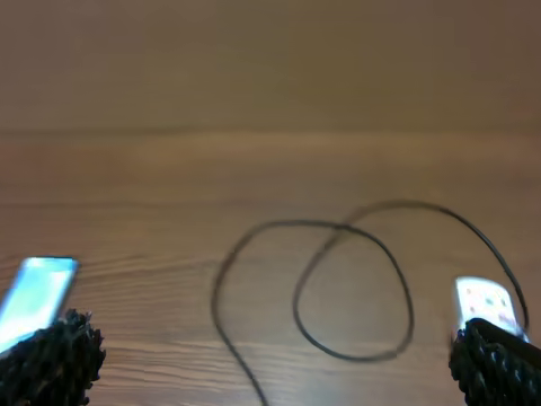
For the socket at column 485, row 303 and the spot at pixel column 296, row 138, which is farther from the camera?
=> The spot at pixel column 296, row 138.
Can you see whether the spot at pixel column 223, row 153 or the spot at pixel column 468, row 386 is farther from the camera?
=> The spot at pixel column 223, row 153.
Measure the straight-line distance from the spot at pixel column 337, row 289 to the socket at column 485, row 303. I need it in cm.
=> 18.2 centimetres.
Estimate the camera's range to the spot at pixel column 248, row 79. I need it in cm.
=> 57.8 centimetres.
